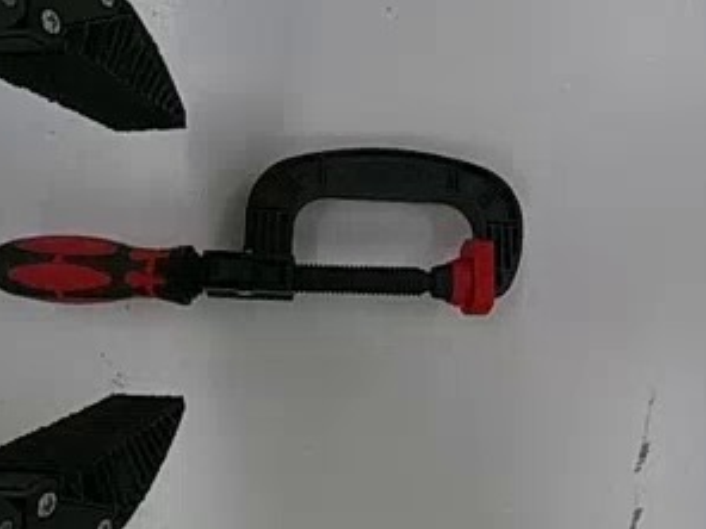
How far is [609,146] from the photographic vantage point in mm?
226

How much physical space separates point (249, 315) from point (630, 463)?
0.202m

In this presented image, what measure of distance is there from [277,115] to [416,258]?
85 mm

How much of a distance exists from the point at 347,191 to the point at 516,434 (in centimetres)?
14.3

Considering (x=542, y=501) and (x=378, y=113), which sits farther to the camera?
(x=542, y=501)

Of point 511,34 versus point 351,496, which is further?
point 351,496

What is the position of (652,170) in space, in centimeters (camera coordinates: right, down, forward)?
(13.6, -4.3, 22.9)

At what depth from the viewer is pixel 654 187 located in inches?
9.08

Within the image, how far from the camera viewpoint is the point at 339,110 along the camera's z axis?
0.216m

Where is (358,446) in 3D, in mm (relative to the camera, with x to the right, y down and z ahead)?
(3, 86, 243)

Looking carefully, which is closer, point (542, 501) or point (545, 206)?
point (545, 206)

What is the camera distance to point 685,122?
226 millimetres

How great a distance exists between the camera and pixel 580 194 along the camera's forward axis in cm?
22.9

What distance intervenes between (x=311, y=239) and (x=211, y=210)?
0.044 m

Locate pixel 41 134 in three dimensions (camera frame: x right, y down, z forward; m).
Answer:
(-0.125, -0.052, 0.210)

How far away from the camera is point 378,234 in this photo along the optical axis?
8.90 inches

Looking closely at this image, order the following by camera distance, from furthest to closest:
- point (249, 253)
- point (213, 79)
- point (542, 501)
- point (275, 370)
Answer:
1. point (542, 501)
2. point (275, 370)
3. point (213, 79)
4. point (249, 253)

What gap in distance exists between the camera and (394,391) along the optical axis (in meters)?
0.239

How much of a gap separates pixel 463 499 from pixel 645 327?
4.76 inches

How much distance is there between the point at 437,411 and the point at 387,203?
100 millimetres

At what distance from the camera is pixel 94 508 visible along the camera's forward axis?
0.130 metres

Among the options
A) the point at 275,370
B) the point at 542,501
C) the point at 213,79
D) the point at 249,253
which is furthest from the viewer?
the point at 542,501

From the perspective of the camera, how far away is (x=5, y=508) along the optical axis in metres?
0.106
